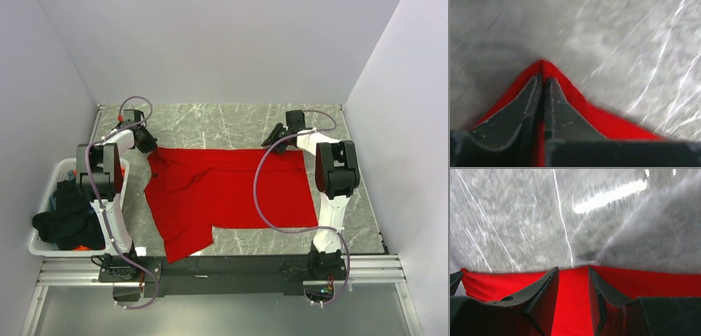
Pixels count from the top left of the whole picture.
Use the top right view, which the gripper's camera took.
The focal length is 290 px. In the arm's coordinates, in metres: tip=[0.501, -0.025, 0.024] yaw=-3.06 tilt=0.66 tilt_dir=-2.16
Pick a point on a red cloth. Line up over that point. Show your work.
Red cloth: at (625, 129)
Spot straight below the gripper: (539, 76)
Error right in the picture ≈ 0.063 m
Error up in the picture ≈ -0.054 m
Picture right, in the arm's axes = (cos(yaw), sin(yaw)) = (cos(-3.06), sin(-3.06)) = (-0.997, -0.082)
Picture up, in the arm's axes = (-sin(yaw), cos(yaw)) = (0.082, -0.997)
Move = error right × picture right + error up × picture up = 0.063 × (-0.997, -0.082) + (-0.054) × (0.082, -0.997) = (-0.067, 0.049) m
Goal = tip + move = (0.501, -0.025) + (-0.067, 0.049) = (0.434, 0.024) m
Distance to move = √((-0.067)² + 0.049²) = 0.083 m
Lined up before the move (within 0.02 m)? 0.083 ≥ 0.02, so no
